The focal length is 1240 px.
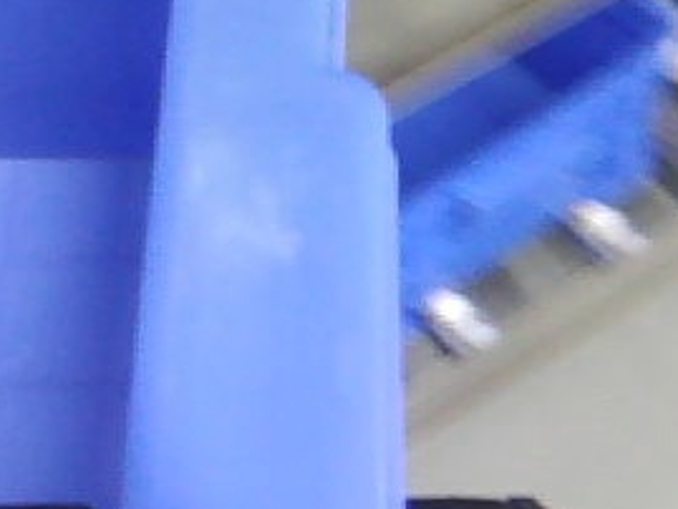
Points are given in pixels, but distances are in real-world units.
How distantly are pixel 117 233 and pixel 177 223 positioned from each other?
0.205 m

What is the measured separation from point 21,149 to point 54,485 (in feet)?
0.288

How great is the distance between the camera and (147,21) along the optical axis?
0.271 metres

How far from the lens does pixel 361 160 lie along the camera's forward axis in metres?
0.112

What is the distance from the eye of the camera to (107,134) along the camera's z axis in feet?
1.000

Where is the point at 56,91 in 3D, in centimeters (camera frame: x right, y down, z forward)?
(-6.5, -3.8, 28.2)

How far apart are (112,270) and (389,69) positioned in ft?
0.792

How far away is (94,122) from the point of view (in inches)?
11.69

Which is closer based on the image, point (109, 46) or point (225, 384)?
point (225, 384)

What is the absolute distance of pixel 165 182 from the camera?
0.371ft

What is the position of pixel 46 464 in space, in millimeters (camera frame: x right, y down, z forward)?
(-66, 47, 276)

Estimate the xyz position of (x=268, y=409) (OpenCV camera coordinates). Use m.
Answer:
(-0.006, 0.012, 0.100)

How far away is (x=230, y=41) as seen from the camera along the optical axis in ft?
0.355

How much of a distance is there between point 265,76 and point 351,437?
0.103ft

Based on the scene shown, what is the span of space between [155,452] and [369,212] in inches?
1.12

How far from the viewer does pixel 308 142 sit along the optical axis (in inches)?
4.42

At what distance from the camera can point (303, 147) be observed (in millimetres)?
112

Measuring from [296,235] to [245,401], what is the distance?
16 millimetres

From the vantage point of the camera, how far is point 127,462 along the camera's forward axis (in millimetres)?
101
